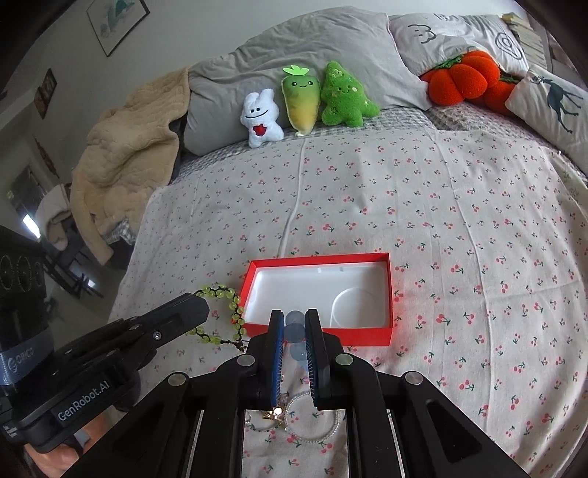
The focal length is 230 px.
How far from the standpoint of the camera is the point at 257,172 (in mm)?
485

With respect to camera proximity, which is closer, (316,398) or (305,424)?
(316,398)

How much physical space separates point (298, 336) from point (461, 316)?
0.216 metres

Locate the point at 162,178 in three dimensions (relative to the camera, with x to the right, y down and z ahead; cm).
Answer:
(-50.8, -30.8, 72.2)

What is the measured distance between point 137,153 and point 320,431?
1059 millimetres

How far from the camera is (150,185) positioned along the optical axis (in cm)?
74.0

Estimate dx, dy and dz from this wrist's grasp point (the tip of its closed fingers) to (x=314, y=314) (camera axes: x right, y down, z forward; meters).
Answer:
(0.008, -0.008, -0.017)

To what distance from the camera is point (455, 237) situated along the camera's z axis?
0.878ft

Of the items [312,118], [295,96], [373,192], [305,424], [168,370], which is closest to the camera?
[305,424]

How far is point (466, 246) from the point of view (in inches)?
9.92

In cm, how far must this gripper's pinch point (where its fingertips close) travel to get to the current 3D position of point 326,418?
15.7

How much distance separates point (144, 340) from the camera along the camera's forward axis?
0.293 feet

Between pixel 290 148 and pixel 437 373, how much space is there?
51.2cm

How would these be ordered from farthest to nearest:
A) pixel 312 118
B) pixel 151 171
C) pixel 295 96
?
pixel 151 171 > pixel 312 118 > pixel 295 96

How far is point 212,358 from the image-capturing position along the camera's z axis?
0.932 feet

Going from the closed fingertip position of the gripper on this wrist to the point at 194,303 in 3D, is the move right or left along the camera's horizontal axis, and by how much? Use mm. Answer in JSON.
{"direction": "left", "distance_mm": 62}

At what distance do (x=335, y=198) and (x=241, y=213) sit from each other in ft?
0.654

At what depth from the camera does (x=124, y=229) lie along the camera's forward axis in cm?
74.1

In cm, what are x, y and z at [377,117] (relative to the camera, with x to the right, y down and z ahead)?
(24.5, -42.0, 54.9)

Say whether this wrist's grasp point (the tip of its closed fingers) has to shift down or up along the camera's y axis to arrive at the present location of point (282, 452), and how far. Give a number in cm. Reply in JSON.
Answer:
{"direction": "down", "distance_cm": 17.9}

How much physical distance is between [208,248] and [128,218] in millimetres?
627

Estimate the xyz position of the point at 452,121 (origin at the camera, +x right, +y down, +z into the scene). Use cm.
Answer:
(45.0, -39.2, 43.9)

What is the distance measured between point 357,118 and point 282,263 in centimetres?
48.8

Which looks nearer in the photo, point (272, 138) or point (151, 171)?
point (272, 138)

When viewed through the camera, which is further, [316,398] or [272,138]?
[272,138]

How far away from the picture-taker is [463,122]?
402mm

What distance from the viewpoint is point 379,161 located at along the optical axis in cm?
38.5
